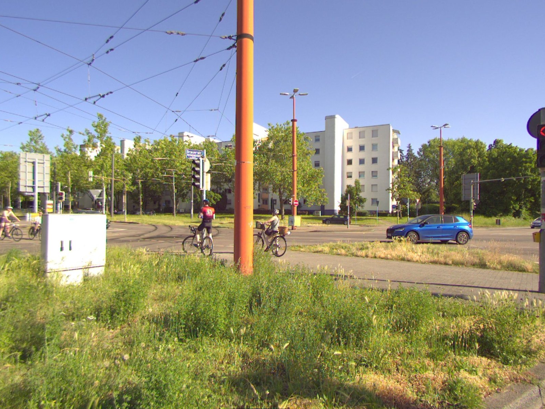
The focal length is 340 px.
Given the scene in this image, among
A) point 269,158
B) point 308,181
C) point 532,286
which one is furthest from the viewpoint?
point 308,181

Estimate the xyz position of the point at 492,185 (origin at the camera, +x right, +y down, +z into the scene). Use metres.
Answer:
(37.32, -3.06, 58.37)

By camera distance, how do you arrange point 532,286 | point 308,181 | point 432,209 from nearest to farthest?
point 532,286
point 308,181
point 432,209

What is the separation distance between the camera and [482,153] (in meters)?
76.1

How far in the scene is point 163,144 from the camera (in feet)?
207

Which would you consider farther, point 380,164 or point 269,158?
point 380,164

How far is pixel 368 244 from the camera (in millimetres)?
12548

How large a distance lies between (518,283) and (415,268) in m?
2.21

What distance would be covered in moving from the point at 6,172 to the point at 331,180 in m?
63.7

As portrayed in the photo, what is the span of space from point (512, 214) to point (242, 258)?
6863 centimetres

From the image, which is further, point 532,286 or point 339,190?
point 339,190

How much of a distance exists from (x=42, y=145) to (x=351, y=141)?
2301 inches

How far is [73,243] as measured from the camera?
669cm

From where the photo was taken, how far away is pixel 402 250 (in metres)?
12.0

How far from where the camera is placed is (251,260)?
7955 mm

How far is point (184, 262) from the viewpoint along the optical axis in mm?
7722

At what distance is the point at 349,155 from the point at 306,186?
24.0 metres

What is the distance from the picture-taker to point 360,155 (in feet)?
238

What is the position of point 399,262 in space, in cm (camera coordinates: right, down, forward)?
(376, 164, 1007)

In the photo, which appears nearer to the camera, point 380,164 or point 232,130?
point 232,130

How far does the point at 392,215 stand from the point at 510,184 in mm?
18993

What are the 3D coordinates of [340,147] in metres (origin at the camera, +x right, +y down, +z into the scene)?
(14.89, -11.96, 74.33)

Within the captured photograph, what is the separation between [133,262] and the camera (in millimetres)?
7810
